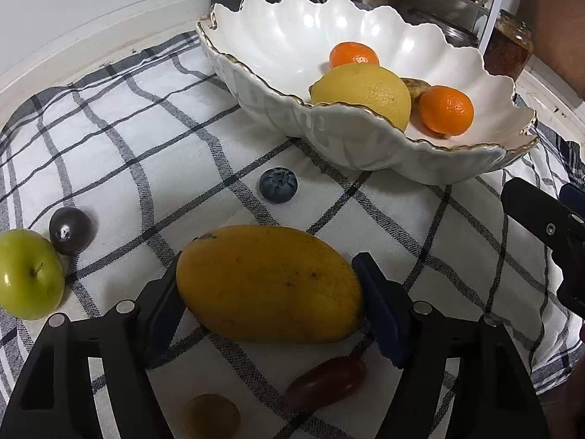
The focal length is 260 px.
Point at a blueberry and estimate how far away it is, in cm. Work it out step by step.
Pixel: (277, 181)
Edges: (259, 185), (297, 185)
Size in pixels = 297 - 259 = 38 px
Actual size ≈ 2.1 cm
Distance = focal length * actual size / size in pixels = 260 * 2.1 / 38 = 14.4 cm
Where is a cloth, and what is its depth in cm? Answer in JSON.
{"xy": [148, 143], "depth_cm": 17.5}
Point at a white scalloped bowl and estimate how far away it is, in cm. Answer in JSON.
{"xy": [268, 51], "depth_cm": 23.5}
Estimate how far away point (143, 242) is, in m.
0.128
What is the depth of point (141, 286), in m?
0.112
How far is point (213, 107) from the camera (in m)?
0.204
